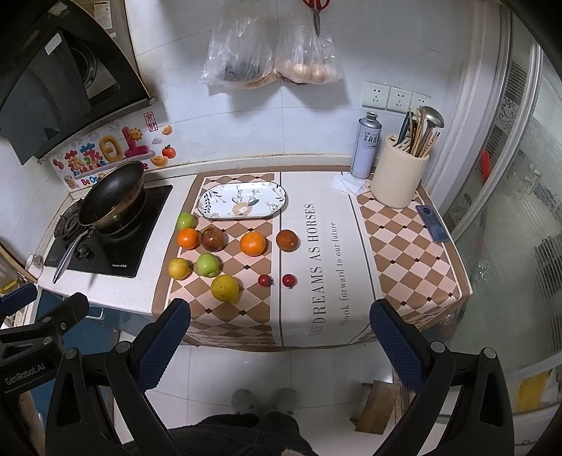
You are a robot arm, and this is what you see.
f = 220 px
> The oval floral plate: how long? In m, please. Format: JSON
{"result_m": 0.284}
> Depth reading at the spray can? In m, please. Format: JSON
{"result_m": 0.578}
